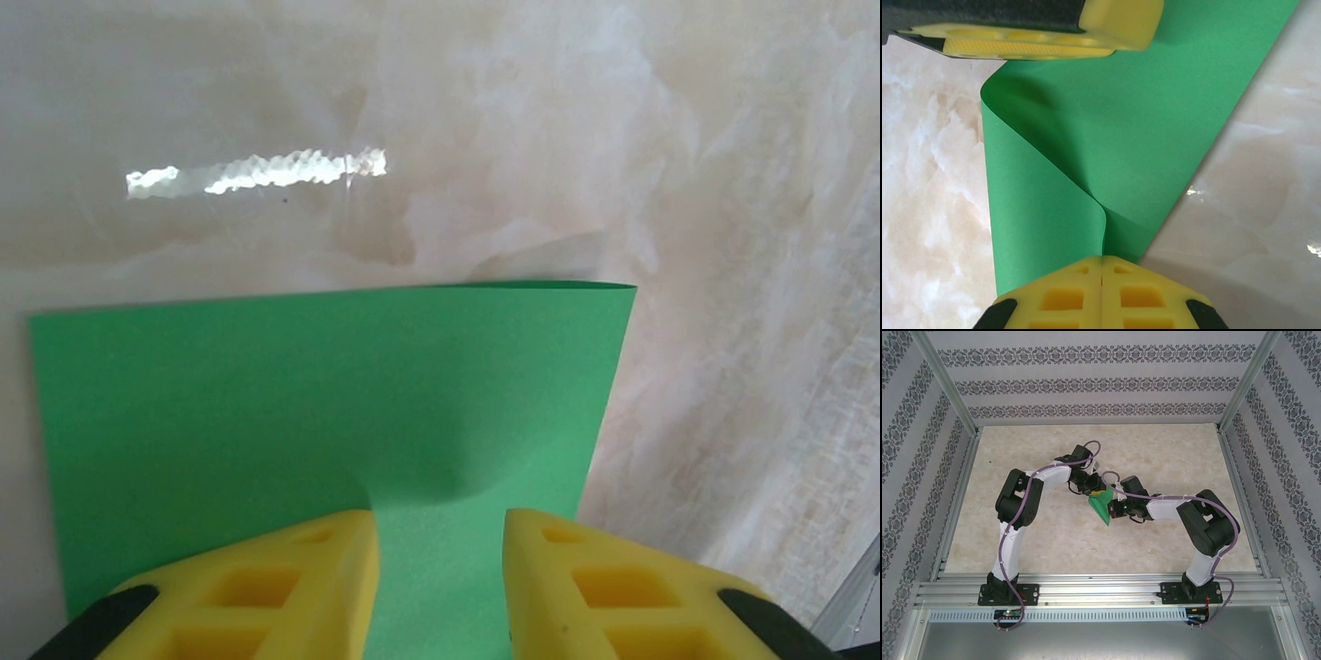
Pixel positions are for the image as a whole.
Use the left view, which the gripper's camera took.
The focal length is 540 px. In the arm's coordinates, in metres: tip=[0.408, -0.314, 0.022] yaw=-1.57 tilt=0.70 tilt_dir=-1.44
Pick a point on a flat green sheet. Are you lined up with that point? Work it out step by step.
Flat green sheet: at (329, 399)
Spot straight below the gripper: (415, 515)
Offset right in the picture ≈ -0.015 m
Offset up in the picture ≈ 0.028 m
Picture right, in the arm's axes = (cos(yaw), sin(yaw)) = (cos(-1.57), sin(-1.57)) = (0.001, -1.000)
Picture up, in the arm's axes = (-sin(yaw), cos(yaw)) = (1.000, 0.001)
Move = offset right × picture right + offset up × picture up = -0.015 × (0.001, -1.000) + 0.028 × (1.000, 0.001) = (0.028, 0.015) m
Target = tip + move = (0.408, -0.314) + (0.028, 0.015) = (0.436, -0.299) m
Length of the move = √(0.028² + 0.015²) = 0.032 m
Lined up (within 0.02 m)? 0.032 ≥ 0.02, so no
